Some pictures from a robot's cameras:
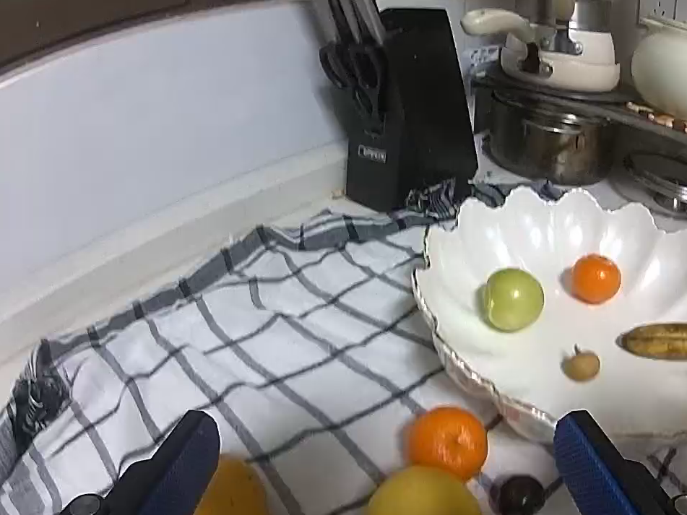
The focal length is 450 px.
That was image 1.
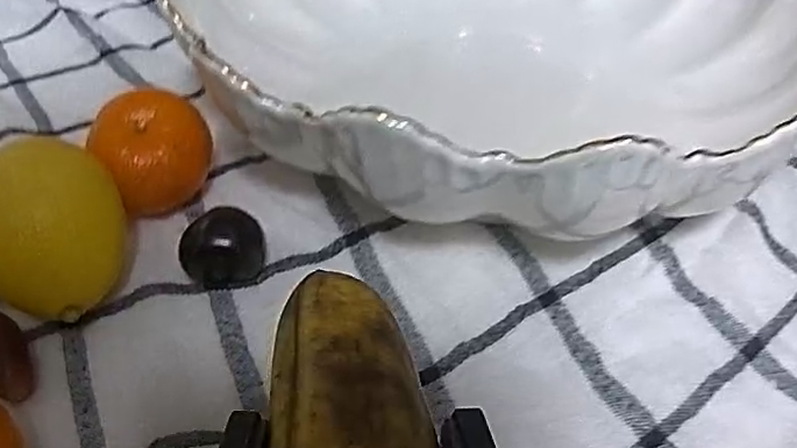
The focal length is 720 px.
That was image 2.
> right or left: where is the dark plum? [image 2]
left
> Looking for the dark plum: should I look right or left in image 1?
right
